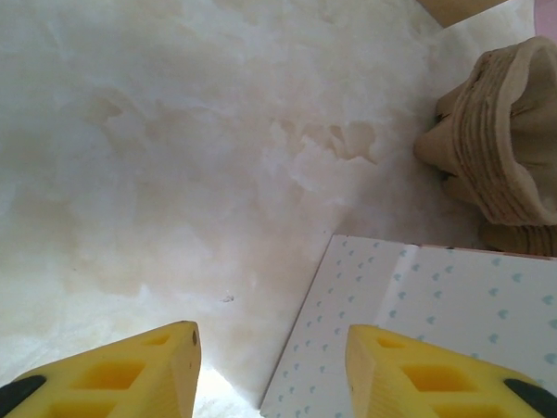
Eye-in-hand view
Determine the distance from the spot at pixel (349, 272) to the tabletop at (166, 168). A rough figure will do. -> About 11 cm.
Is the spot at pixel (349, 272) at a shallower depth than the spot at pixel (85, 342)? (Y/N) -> N.
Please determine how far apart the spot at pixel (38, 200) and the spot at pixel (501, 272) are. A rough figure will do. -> About 19 cm.
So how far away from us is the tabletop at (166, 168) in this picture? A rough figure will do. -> About 17 cm.
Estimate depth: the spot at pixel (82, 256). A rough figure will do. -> About 16 cm.
